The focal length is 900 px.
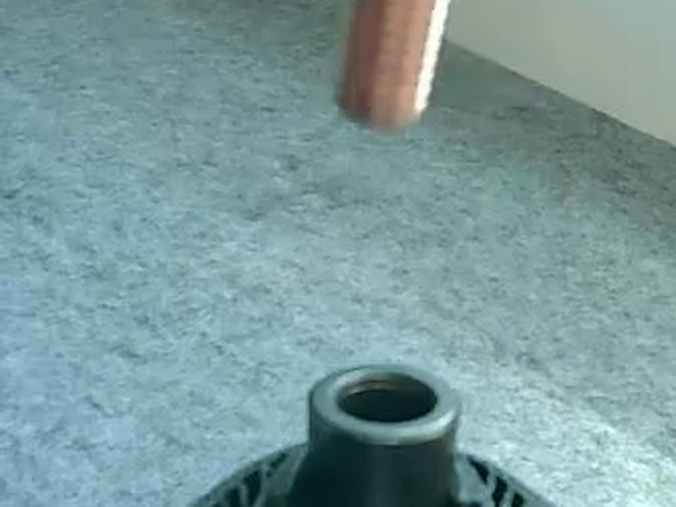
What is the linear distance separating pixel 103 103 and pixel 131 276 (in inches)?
5.28

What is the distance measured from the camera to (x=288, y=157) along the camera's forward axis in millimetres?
424

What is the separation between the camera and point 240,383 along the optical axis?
300 millimetres

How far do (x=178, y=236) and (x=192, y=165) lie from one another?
0.054 metres

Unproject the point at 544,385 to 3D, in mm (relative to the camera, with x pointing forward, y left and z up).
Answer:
(315, -73, -47)

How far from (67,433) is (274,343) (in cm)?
7.5

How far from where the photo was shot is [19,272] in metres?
0.335

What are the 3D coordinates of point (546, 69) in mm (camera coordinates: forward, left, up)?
(525, -121, 107)

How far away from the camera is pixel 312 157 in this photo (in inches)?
16.78

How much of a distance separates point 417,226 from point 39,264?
15.0 centimetres

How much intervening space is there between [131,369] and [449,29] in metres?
0.342

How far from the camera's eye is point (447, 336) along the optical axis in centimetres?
33.0

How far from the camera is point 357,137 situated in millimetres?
447

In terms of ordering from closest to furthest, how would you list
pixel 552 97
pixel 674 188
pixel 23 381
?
pixel 23 381
pixel 674 188
pixel 552 97

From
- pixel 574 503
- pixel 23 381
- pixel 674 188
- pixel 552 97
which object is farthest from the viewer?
pixel 552 97

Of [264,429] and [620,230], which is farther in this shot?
[620,230]

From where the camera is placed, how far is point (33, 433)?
275 millimetres

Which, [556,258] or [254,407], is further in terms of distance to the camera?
[556,258]

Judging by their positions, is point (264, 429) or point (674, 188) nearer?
point (264, 429)

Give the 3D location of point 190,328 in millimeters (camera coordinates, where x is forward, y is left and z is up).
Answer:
(319, 51, -26)

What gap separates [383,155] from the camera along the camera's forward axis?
437 mm

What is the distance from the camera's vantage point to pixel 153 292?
0.333 metres

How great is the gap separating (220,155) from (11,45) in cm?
14.2
